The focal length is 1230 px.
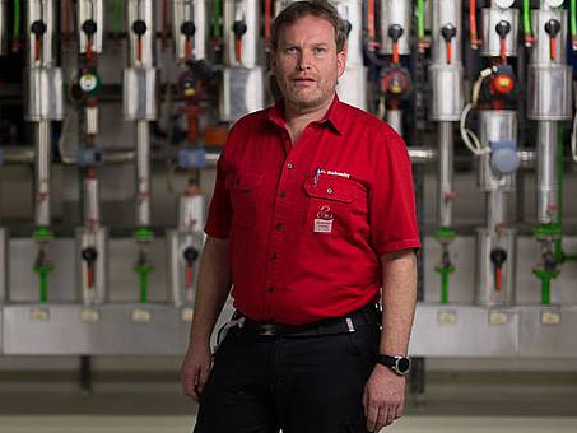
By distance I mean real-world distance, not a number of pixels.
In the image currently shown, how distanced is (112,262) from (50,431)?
1.40 m

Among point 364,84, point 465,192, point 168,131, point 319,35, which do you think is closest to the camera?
point 319,35

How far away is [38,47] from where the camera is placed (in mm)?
5000

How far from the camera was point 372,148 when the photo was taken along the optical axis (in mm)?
2507

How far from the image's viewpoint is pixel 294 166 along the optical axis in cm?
251

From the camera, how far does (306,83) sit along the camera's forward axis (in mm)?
2494

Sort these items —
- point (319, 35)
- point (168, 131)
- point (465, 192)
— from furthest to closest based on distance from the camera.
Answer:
1. point (465, 192)
2. point (168, 131)
3. point (319, 35)

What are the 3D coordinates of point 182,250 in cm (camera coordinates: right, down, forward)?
(-43, 14, 502)

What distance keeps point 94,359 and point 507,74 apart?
2.40 meters

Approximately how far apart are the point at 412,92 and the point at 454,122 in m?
0.40

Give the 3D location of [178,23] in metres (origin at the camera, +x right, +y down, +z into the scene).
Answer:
(-0.44, -0.78, 4.98)

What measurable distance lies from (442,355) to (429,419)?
27cm

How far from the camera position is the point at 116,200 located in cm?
740

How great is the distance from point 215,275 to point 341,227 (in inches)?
14.4

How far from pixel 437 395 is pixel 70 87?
2.10m

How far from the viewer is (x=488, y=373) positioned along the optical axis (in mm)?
5844

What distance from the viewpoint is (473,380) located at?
5794 millimetres

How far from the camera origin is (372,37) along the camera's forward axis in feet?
16.6

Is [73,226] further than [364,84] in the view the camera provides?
Yes

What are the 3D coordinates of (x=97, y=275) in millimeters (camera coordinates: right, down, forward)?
(-784, 243, 5041)

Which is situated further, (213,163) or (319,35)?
(213,163)

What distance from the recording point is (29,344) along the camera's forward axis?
494 cm

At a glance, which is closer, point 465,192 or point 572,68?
point 572,68
